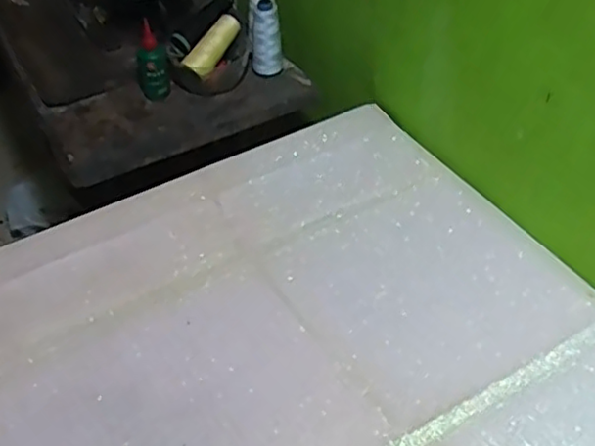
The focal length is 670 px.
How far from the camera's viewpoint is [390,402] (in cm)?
64.4

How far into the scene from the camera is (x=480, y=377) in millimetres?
660

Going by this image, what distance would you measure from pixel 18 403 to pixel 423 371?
0.393 m

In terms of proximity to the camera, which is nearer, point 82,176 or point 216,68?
point 82,176

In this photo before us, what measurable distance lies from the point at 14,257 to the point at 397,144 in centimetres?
49.9

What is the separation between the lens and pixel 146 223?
804 mm

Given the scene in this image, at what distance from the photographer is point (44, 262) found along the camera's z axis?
764 millimetres

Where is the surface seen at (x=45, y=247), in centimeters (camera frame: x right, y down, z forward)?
(-29.7, 3.0, 77.3)

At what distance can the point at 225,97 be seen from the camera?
1027 millimetres

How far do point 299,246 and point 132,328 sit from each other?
0.212 metres

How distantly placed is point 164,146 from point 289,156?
0.199 metres

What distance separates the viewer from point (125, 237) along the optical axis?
0.790 meters

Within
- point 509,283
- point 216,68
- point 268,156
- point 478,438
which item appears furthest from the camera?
point 216,68

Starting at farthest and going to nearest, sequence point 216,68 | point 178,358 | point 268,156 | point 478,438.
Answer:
point 216,68 > point 268,156 > point 178,358 > point 478,438

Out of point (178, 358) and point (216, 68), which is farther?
point (216, 68)

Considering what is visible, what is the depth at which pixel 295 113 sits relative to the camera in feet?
3.356

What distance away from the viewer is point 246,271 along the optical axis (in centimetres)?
76.2

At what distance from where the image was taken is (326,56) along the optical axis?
1050 millimetres

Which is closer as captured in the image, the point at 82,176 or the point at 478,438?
the point at 478,438

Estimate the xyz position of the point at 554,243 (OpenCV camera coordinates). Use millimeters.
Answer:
(287, 22, 772)

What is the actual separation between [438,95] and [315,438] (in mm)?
464

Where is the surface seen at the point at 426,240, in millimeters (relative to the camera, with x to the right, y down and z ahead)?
(147, 19, 783)

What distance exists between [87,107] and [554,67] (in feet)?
2.153
